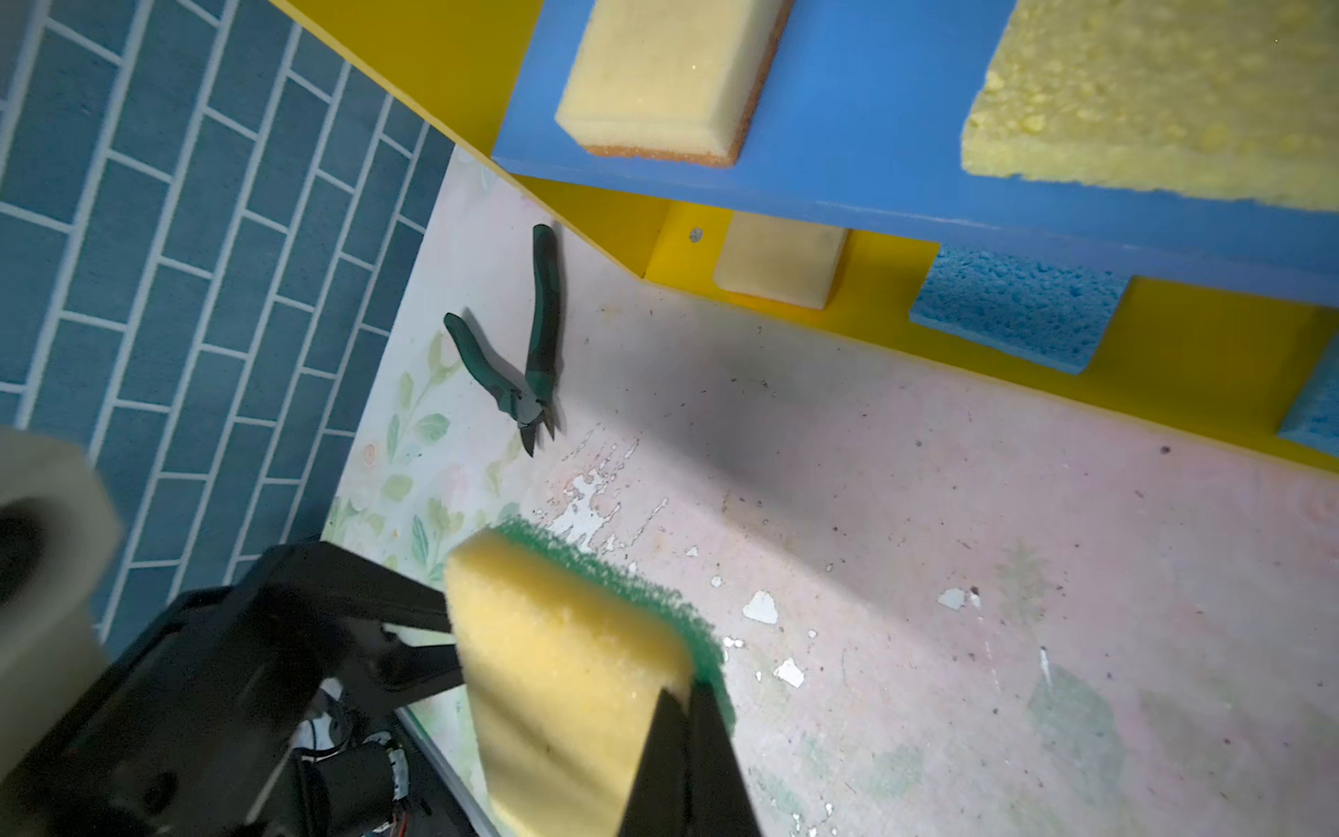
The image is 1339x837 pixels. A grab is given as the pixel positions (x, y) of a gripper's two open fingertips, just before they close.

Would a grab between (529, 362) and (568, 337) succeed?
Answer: Yes

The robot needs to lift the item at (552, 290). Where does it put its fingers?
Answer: [[503, 421], [520, 369]]

